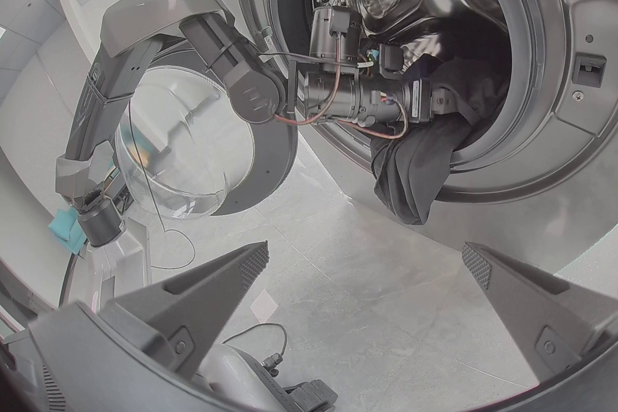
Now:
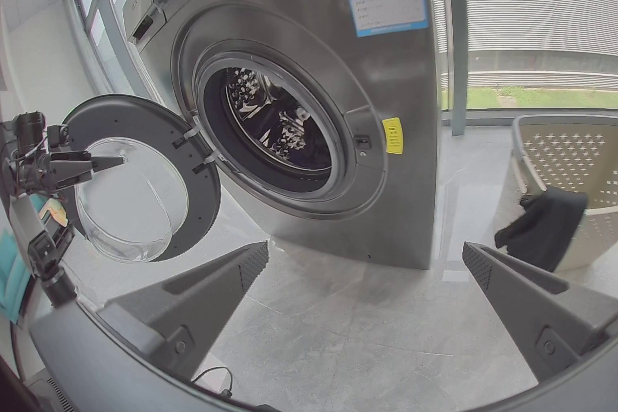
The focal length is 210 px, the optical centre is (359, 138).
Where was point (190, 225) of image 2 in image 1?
[256, 180]
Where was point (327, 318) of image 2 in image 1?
[402, 314]
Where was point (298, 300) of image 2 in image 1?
[372, 283]
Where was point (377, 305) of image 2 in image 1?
[468, 311]
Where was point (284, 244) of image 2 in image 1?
[364, 210]
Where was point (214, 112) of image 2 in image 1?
[293, 26]
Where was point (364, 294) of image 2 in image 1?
[455, 295]
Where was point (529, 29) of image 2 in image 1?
out of view
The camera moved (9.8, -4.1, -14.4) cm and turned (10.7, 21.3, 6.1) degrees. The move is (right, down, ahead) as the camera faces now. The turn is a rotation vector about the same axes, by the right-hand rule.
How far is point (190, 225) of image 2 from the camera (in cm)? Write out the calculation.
In image 1: (256, 180)
Lens distortion: too large to triangulate
Depth ≈ 43.4 cm
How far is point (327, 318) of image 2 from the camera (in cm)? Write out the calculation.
In image 1: (402, 314)
Lens distortion: too large to triangulate
Depth ≈ 46.3 cm
